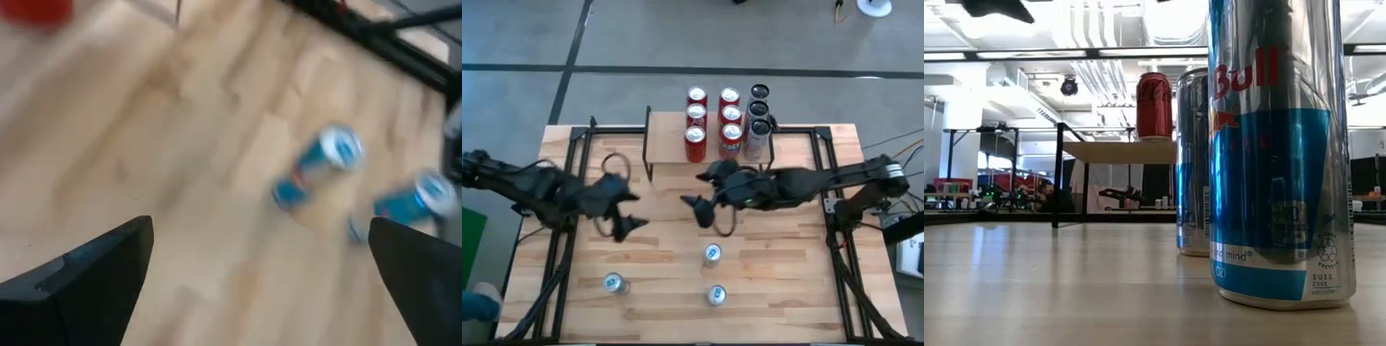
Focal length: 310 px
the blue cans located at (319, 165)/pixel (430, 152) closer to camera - the blue cans located at (319, 165)
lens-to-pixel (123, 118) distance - 41.5 cm
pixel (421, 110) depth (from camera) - 59.8 cm
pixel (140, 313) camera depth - 32.4 cm
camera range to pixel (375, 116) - 55.6 cm
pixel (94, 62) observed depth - 43.9 cm
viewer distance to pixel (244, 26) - 55.9 cm
